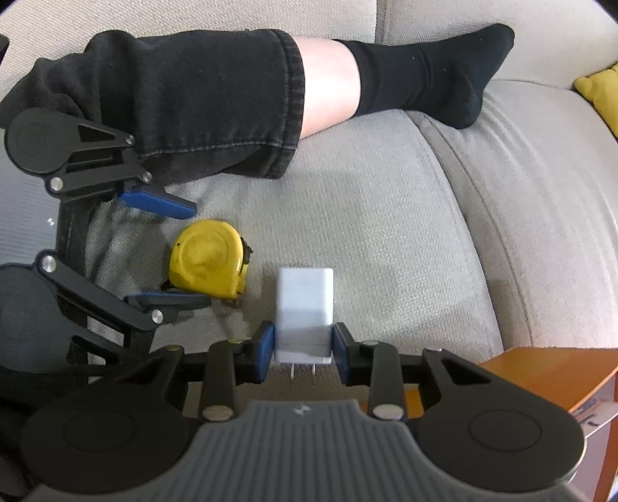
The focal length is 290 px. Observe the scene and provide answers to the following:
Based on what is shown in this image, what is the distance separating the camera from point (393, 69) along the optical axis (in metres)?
0.22

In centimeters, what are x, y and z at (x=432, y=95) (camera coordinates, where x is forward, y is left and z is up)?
(24.0, -12.6, 15.9)

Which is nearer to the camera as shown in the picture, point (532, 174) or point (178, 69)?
point (178, 69)

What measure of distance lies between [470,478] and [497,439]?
1.3cm

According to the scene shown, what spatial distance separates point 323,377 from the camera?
6.73 inches

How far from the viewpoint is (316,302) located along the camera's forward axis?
0.14 meters

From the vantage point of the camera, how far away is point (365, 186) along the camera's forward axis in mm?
224

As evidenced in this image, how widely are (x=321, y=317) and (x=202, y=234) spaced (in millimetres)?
99

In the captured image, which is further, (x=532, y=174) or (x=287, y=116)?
(x=532, y=174)

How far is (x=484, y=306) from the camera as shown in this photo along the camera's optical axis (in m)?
0.20

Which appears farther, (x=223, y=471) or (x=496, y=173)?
(x=496, y=173)

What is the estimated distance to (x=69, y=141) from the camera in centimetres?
10.4

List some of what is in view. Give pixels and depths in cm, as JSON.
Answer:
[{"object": "tape measure", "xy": [208, 260], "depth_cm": 17.9}, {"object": "white plug-in charger", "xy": [304, 309], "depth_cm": 13.6}]

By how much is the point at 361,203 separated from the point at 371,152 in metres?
0.05

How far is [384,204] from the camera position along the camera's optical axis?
0.22 metres

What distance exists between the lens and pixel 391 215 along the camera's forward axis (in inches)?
8.57

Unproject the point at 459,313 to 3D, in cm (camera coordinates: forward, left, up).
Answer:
(19.5, -11.6, -4.7)

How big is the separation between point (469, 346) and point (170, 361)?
20.0cm
